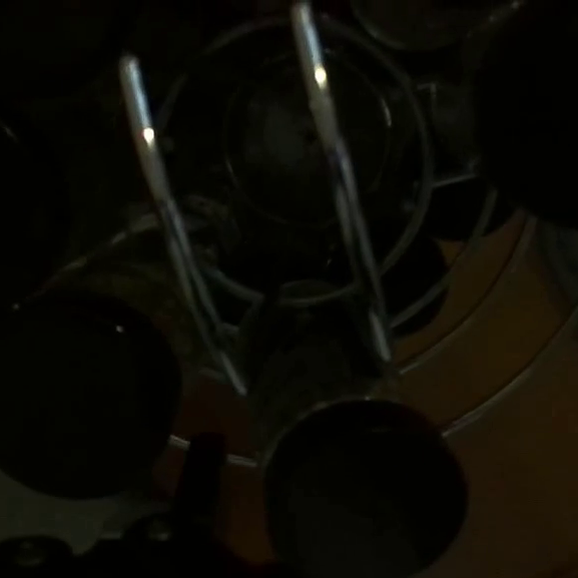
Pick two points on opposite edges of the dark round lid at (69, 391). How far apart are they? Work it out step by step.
True span ≈ 4.5 cm
Opposite edges: (38, 490), (101, 296)
Span in the image = √((101 − 38)² + (490 − 296)²) = 204 px
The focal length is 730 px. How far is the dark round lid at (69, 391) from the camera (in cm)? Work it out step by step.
Depth = focal length × true span ÷ span in the image = 730 × 4.5 ÷ 204 = 16.1 cm
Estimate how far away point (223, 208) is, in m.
0.309
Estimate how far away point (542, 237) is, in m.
0.360
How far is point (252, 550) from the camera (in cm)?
44.1
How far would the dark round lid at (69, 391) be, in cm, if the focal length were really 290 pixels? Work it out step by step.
Depth = focal length × true span ÷ span in the image = 290 × 4.5 ÷ 204 = 6.4 cm
